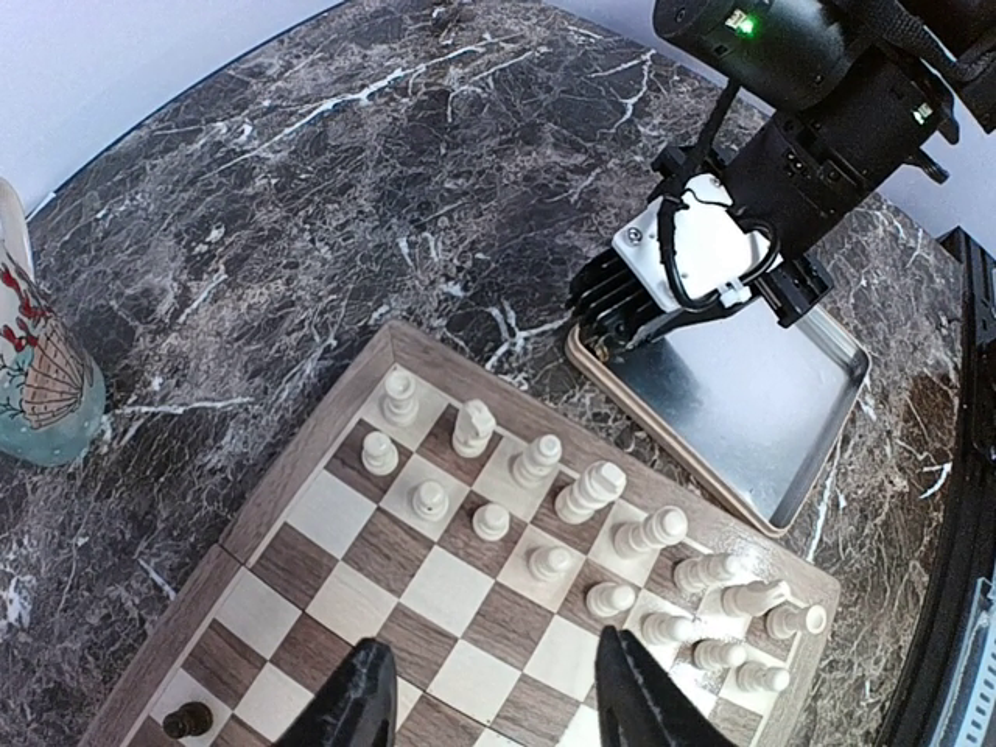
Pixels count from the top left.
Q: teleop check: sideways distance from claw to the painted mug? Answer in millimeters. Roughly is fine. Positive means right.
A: -214
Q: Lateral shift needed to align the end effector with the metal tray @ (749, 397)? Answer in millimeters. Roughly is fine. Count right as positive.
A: +159
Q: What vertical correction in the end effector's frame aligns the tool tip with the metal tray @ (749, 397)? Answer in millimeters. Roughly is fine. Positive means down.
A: +48
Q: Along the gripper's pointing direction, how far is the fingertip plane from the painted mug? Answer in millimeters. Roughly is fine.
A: 117
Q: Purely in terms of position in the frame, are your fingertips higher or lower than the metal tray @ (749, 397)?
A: lower
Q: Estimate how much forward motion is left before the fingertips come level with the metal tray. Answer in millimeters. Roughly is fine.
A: 209
